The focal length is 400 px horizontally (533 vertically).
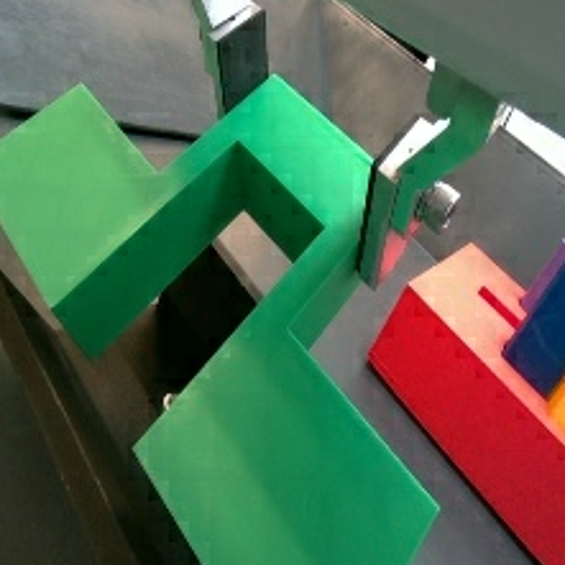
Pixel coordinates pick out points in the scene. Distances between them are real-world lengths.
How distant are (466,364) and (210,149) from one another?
180mm

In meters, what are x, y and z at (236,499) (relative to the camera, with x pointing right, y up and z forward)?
(-0.011, -0.039, 0.095)

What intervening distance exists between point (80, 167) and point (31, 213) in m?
0.019

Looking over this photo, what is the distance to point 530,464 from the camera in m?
0.223

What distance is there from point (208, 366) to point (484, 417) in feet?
0.633

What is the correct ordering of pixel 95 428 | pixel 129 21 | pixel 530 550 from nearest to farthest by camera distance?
pixel 95 428
pixel 530 550
pixel 129 21

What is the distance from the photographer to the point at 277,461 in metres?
0.099

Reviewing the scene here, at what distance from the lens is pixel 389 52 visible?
54.8 cm

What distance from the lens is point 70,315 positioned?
0.409ft

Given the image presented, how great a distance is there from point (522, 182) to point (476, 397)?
33.8 centimetres

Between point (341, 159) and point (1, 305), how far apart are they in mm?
114

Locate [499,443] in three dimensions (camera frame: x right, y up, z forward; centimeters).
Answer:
(12.7, -7.1, 23.1)

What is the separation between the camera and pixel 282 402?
10.5 centimetres

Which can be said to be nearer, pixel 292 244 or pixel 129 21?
pixel 292 244

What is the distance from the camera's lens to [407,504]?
9.5 centimetres

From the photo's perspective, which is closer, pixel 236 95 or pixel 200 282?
pixel 236 95

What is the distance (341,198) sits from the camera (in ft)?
0.441

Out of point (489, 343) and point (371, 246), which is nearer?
point (371, 246)

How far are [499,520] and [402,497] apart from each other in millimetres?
190

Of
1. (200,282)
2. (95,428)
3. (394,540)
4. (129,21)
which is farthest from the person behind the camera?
(129,21)

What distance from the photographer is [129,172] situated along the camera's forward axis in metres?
0.138

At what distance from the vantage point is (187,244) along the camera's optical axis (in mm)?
153

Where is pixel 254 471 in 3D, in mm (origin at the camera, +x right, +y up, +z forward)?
(-7, -35, 98)
